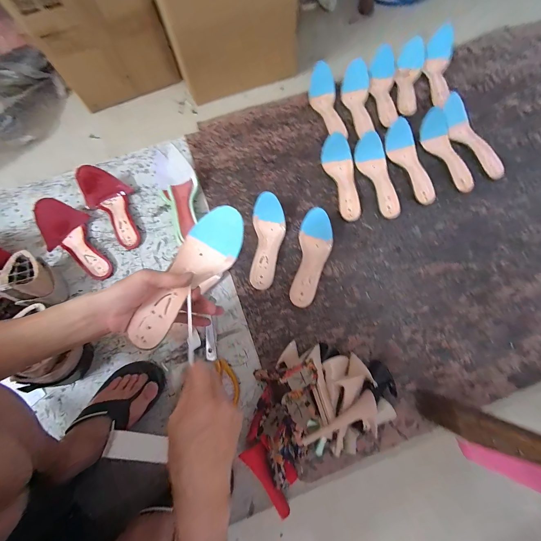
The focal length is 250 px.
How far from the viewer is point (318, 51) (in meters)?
0.931

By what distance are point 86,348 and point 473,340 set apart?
0.815 metres

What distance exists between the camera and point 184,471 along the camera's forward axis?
0.806ft

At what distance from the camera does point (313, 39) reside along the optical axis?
91.1 cm

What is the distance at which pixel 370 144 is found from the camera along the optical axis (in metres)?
0.640

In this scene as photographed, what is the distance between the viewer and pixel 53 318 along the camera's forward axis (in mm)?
311

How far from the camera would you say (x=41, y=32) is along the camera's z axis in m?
0.574

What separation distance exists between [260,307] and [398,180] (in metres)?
0.482

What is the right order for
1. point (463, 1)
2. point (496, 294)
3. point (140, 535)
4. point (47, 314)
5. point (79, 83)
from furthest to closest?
point (463, 1)
point (79, 83)
point (496, 294)
point (140, 535)
point (47, 314)

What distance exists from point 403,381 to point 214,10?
96.1 cm

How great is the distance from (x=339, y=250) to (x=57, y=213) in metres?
0.699

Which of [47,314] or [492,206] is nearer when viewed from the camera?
[47,314]

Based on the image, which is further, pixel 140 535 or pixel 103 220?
pixel 103 220

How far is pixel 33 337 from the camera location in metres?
0.307

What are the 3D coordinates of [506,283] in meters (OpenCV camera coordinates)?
(0.538, 0.029, 0.568)

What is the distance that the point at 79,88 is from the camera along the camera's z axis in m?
0.734

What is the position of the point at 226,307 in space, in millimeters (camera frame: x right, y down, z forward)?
(-102, 85, 573)

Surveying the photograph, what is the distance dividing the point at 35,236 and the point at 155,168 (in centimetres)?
34.5

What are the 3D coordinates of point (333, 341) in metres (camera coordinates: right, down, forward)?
(0.137, 0.154, 0.540)

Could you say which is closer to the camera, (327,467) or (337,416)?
(337,416)

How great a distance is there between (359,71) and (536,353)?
2.744 ft

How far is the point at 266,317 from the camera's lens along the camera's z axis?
55.9 cm

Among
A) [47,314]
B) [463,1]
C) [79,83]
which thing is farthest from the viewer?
[463,1]
